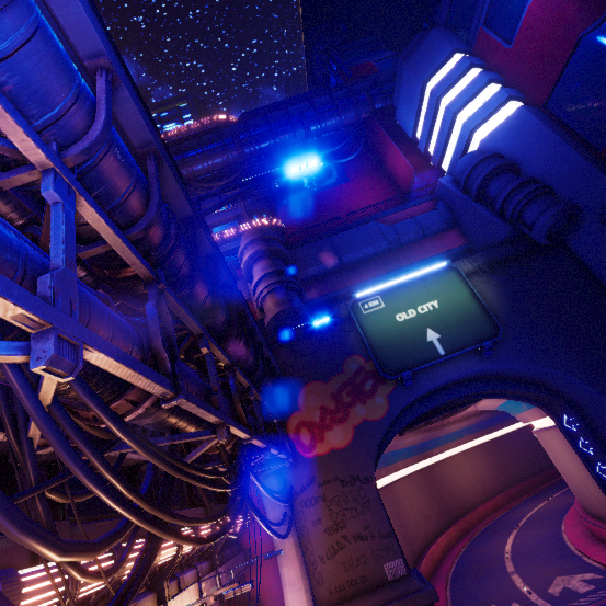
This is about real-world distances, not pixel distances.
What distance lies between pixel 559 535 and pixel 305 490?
26152mm

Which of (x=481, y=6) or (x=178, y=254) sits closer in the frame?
(x=178, y=254)

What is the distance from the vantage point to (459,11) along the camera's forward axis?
1181 inches

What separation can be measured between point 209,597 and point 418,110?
3908 centimetres

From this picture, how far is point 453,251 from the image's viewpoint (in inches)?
1064

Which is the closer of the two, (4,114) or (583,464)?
(4,114)

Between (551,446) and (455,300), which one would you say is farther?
(551,446)

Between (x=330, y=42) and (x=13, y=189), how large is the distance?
53.5 meters

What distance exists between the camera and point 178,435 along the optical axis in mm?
6695

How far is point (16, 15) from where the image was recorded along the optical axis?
11.2 ft

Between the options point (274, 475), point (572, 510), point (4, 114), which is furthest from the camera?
point (572, 510)

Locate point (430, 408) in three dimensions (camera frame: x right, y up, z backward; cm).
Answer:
(792, -658, -2246)

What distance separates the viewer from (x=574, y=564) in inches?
951

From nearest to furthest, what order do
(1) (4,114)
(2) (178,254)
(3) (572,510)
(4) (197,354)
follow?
1. (1) (4,114)
2. (2) (178,254)
3. (4) (197,354)
4. (3) (572,510)

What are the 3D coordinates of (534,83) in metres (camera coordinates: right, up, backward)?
(16.44, 15.67, -25.50)

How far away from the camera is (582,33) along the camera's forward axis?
21.4 meters

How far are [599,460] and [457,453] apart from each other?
1267 inches

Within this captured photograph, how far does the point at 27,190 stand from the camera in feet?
14.9

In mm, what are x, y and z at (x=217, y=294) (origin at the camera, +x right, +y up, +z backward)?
(-2218, 233, -8937)

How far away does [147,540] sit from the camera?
4.80m

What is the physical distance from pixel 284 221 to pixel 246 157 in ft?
28.3

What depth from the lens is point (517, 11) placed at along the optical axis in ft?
82.0

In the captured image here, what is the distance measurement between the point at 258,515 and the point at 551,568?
85.1ft
